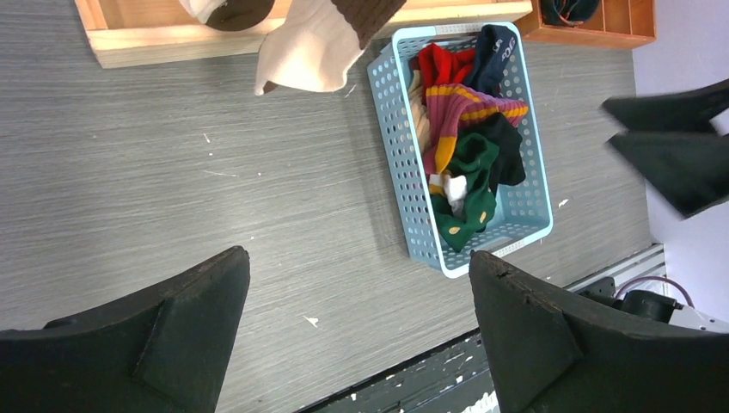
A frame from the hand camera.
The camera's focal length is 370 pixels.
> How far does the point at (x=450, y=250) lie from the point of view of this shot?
About 51.4 cm
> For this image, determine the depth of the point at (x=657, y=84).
About 75.8 cm
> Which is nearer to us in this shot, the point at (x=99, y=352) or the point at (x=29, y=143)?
The point at (x=99, y=352)
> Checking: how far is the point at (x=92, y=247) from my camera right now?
About 35.4 cm
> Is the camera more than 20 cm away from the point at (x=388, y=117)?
Yes
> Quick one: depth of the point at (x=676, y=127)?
About 34.4 cm
